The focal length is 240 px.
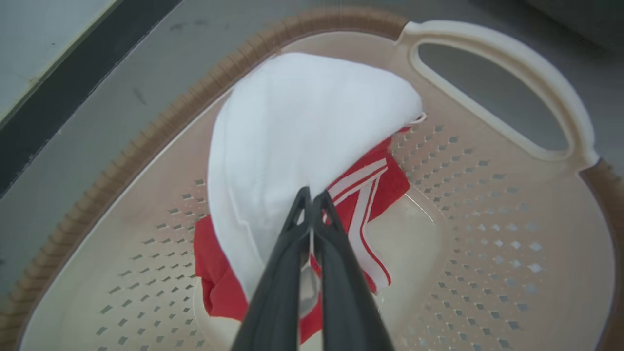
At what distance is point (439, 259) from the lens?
8.96 inches

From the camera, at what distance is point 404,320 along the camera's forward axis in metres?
0.22

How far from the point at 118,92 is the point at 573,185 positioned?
17.95 inches

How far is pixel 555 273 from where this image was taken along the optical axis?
135mm

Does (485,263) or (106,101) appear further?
(106,101)

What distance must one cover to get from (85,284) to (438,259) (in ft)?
0.92

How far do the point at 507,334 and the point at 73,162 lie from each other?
47.3cm

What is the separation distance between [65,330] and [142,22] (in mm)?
360

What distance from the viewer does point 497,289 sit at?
16.6cm

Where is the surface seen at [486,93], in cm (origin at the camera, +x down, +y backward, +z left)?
(-12.1, -30.1, -22.6)

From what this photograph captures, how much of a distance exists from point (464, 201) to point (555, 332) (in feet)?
0.33

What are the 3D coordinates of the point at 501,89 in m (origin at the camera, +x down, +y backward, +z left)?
(-0.123, -0.290, -0.239)

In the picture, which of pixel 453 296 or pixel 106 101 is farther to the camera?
pixel 106 101

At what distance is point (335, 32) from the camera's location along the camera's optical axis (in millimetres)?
135

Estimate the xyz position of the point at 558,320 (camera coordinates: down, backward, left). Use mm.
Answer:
(76, -124, -139)

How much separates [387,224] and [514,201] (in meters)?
0.10

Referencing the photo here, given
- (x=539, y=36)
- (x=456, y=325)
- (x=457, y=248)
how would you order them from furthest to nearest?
1. (x=539, y=36)
2. (x=457, y=248)
3. (x=456, y=325)

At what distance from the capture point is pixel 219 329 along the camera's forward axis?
245 millimetres

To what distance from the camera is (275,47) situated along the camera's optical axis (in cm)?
12.8

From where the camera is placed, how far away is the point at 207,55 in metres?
0.31

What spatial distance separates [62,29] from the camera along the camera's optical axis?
0.24 metres

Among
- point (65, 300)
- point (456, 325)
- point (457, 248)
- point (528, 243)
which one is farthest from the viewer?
point (457, 248)

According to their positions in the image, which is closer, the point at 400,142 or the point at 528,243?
the point at 528,243
